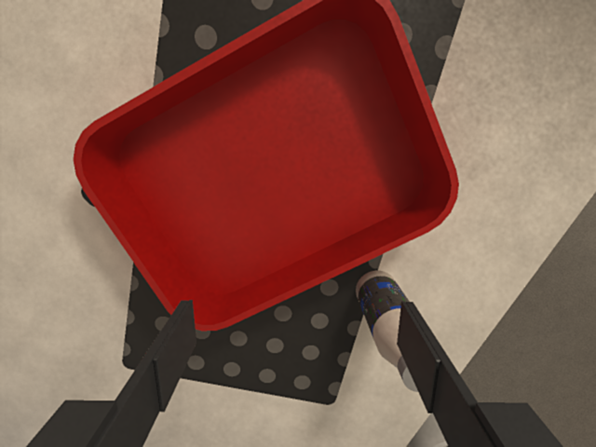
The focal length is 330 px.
Find the distance between the bottle seen at (384, 317) and the camera. In metres, please. Round it. 0.30
Is the bin seen at (273, 161) at less than 0.8m from the camera? yes
dist the bottle seen at (384, 317) to the bin seen at (273, 161) (metres)? Round it. 0.19
The surface at (327, 324) — depth (metres)? Round it. 0.40
Tell me the distance from the viewpoint to the surface at (345, 337). In metres, please. Round it. 0.41
